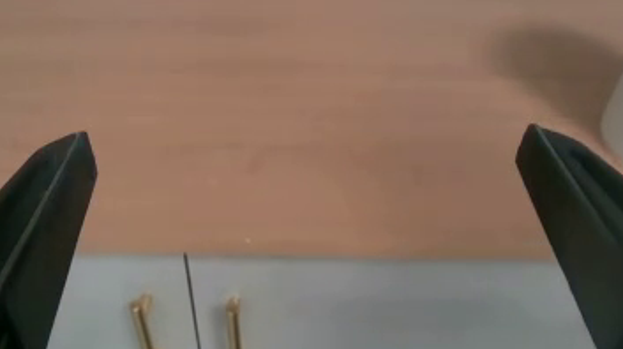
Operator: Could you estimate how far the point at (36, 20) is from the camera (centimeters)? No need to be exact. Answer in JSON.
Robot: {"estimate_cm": 70}
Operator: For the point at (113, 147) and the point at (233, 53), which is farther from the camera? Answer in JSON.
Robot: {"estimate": "point at (233, 53)"}
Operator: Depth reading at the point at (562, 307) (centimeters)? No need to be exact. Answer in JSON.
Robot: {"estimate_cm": 52}
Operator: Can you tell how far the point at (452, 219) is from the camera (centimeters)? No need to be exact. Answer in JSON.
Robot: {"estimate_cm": 46}
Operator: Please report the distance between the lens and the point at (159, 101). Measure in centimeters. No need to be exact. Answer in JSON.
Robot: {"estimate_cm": 57}
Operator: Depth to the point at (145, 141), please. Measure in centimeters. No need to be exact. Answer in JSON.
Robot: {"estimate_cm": 52}
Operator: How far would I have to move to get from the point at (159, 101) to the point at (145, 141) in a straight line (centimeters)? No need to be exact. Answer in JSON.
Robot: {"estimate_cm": 7}
